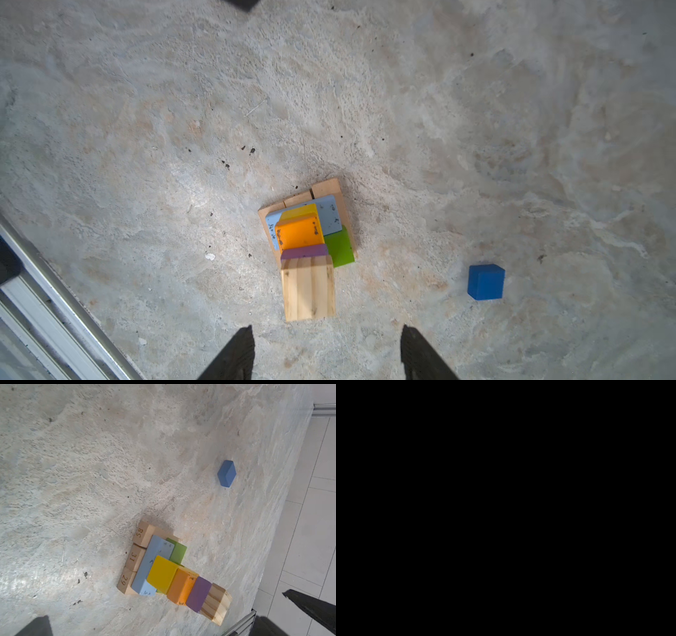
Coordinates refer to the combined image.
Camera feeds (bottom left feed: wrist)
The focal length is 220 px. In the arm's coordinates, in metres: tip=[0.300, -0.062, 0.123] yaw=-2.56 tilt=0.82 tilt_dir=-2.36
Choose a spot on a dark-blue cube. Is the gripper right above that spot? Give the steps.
Dark-blue cube: pixel (227, 474)
Spot straight below the gripper: (41, 540)
Error right in the image: about 0.281 m
Error up in the image: about 0.013 m
Image right, in the arm's axes = (cos(yaw), sin(yaw)) = (cos(-2.56), sin(-2.56)) = (-0.836, -0.549)
Image up, in the arm's axes = (-sin(yaw), cos(yaw)) = (0.549, -0.836)
Move = error right * image right + error up * image up = 0.281 * (-0.836, -0.549) + 0.013 * (0.549, -0.836) = (-0.228, -0.165) m
New position = tip + move = (0.300, -0.062) + (-0.228, -0.165) = (0.072, -0.227) m
Distance to move = sqrt((-0.228)^2 + (-0.165)^2) = 0.281 m
Lined up (within 0.02 m)? 0.281 >= 0.02, so no
